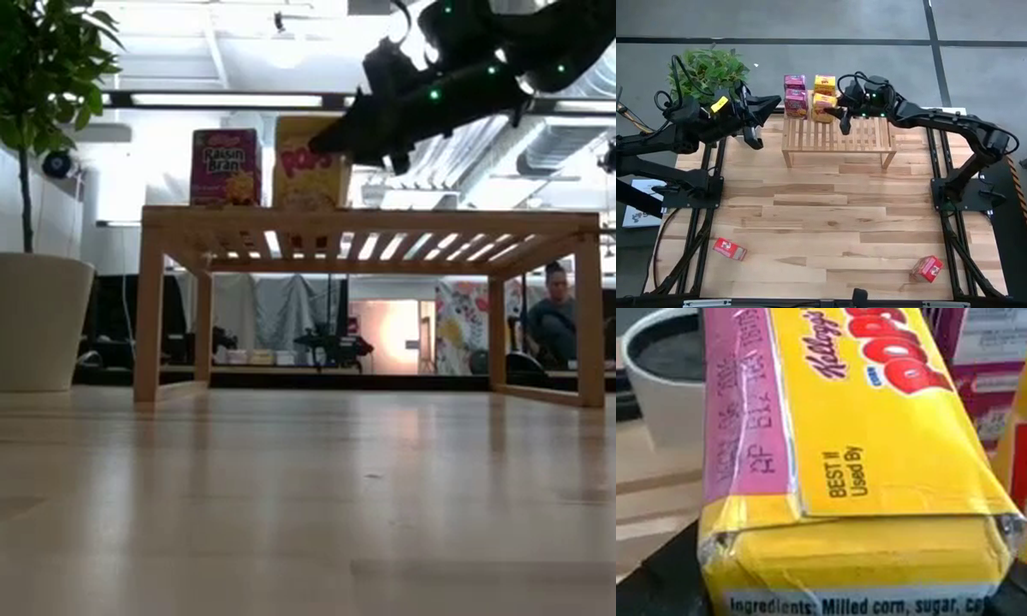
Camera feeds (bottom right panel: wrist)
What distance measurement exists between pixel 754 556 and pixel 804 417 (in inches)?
0.91

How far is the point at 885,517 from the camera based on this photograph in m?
0.069

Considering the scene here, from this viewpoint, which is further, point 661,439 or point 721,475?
point 661,439

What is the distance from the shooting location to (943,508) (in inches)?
2.76

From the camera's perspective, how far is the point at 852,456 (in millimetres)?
75

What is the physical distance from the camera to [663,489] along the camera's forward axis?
24.8 centimetres

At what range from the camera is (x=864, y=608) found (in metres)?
0.070

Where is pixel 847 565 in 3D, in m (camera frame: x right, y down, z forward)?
(0.003, 0.012, 0.066)

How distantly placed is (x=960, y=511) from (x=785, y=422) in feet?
0.087

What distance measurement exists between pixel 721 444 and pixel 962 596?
37 mm

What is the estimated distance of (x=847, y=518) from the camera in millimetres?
69

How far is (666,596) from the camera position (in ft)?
0.215

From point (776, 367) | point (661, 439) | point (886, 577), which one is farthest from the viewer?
point (661, 439)

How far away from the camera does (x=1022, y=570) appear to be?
7.7 cm

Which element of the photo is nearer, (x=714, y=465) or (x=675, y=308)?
(x=714, y=465)

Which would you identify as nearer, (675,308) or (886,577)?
(886,577)

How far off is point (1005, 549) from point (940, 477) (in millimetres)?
11

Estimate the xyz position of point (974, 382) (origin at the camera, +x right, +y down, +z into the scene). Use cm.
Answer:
(5.1, -2.7, 19.2)

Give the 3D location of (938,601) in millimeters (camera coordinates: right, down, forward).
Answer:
(14, 16, 69)

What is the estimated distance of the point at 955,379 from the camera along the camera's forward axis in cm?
19.0

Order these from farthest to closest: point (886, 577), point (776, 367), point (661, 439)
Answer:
point (661, 439)
point (776, 367)
point (886, 577)

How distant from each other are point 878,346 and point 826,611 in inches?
1.75
